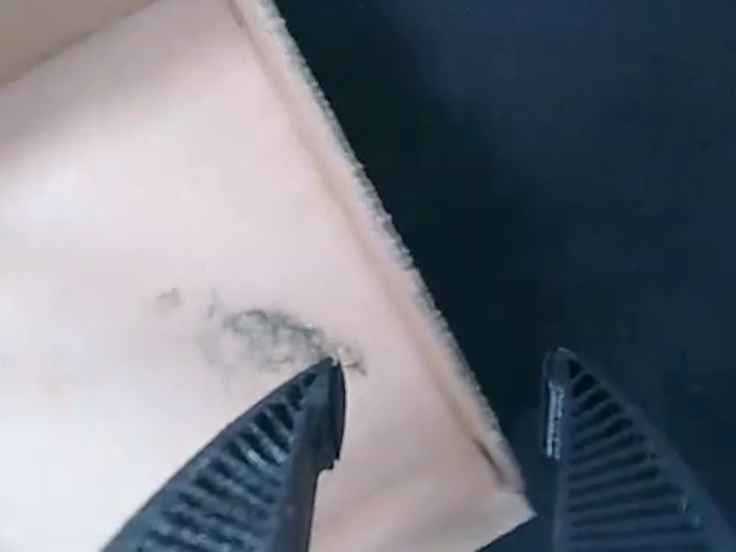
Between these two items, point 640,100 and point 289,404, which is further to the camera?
point 640,100

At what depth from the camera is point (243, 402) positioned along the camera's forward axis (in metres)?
0.174

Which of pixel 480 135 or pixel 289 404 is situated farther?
pixel 480 135

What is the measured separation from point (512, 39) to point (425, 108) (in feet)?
0.091

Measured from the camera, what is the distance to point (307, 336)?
17.3 centimetres

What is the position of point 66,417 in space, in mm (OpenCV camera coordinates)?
(-75, 35, 178)

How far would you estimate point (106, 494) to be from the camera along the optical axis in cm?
17.7

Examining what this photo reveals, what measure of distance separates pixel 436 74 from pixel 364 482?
102 millimetres

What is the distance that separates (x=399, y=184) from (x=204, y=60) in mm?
57

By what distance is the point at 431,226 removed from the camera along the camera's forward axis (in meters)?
0.171

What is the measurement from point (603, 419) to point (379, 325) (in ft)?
0.240

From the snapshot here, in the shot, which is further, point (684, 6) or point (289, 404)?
point (684, 6)

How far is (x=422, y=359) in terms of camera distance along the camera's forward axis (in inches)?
6.73

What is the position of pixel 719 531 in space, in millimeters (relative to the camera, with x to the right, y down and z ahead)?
(45, 32, 86)

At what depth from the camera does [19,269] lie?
180 millimetres

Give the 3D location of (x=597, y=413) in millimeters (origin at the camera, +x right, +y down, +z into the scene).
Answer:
(37, 22, 110)

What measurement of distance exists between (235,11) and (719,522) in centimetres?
15.1

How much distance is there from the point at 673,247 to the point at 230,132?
11.3 cm

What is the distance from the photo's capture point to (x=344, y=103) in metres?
0.173

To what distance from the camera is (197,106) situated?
0.580ft

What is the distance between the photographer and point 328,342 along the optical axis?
0.567ft
